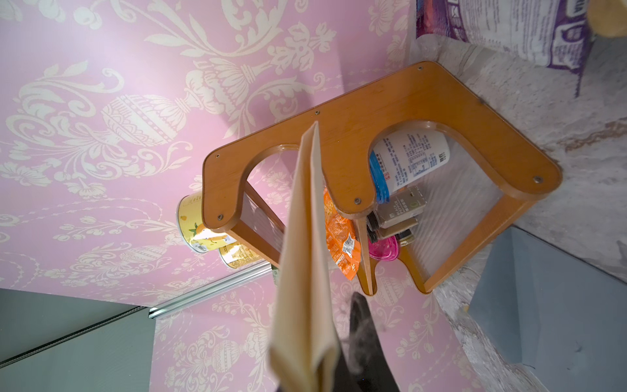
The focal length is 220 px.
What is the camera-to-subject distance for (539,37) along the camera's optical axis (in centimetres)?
13.7

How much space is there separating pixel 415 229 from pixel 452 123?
0.33 metres

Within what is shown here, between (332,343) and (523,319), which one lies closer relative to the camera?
(332,343)

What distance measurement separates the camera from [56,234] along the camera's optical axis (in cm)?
42.6

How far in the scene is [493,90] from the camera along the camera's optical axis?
20.6 centimetres

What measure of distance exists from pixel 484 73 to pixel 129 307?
1.25m

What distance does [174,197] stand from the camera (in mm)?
443

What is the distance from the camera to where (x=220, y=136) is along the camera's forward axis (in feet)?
1.20

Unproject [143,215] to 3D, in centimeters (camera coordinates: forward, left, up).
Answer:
(45.4, 35.2, -4.4)

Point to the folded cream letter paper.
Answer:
[305,257]

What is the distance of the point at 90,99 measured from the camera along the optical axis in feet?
0.91

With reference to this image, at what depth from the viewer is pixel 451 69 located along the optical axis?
0.811 feet

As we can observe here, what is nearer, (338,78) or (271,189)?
(338,78)

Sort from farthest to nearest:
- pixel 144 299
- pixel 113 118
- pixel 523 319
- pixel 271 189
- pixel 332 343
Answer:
1. pixel 144 299
2. pixel 271 189
3. pixel 113 118
4. pixel 523 319
5. pixel 332 343

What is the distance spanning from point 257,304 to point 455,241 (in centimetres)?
66.2

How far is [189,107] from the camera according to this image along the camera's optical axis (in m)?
0.32

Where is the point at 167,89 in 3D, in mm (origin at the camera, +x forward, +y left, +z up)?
(292, 195, 128)

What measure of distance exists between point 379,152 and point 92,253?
0.65 metres
